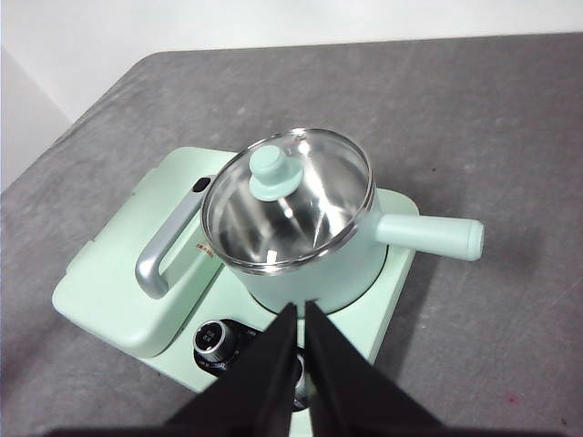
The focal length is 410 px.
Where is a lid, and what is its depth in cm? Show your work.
Location: (290, 197)
Opposite edges: (206, 234), (369, 166)
Apparent span = √((369 - 206)² + (234 - 166)²) = 177 px
Real span ≈ 15.4 cm
Distance = focal length · real span / apparent span = 410 · 15.4 / 177 = 35.7 cm
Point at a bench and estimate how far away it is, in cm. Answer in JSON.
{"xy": [511, 137], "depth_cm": 51.0}
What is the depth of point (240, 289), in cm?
42.4
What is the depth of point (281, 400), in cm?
8.9
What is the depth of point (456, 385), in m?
0.357
